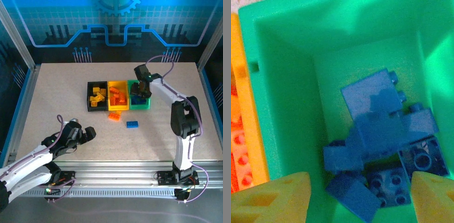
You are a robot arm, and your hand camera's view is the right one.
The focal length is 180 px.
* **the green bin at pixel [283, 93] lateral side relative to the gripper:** left
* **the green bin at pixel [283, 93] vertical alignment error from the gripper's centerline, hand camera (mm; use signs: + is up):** 34
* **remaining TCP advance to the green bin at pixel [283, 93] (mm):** 38
